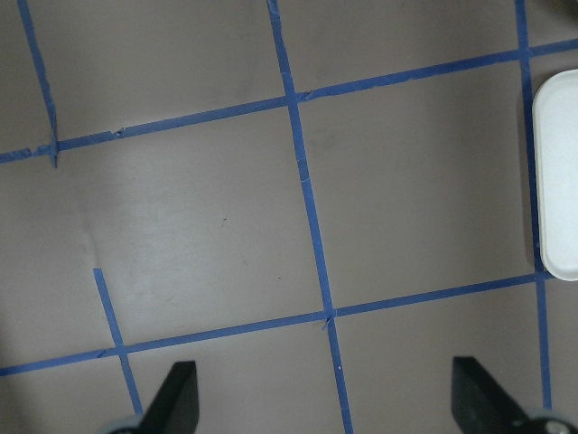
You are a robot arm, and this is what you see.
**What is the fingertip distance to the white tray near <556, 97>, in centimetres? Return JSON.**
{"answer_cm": 41.5}

